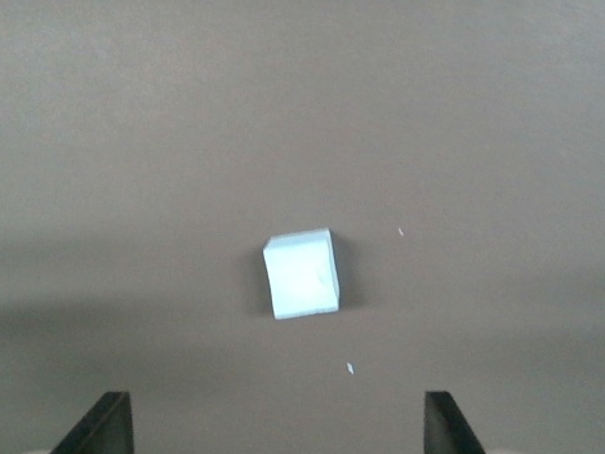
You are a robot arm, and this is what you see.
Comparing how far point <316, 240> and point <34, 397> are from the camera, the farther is point <34, 397>.
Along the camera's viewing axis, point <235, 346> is 51cm out.
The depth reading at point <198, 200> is 49cm.
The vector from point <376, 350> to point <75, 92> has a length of 39cm.
